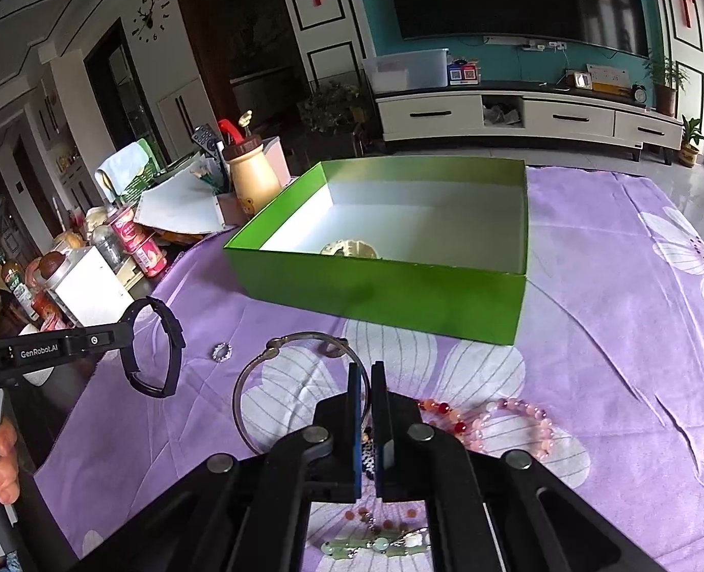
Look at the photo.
How far are the surface at (506, 397) and the surface at (152, 488) from each other, in mm? Reply in plain English. Roughly 301 mm.
Let me know the depth of the surface at (292, 265). In mm, please. Reply in plain English. It's roughly 267 mm from the lens.
distance camera the surface at (590, 264)
In mm, please. Reply in plain English. Close to 255 mm.
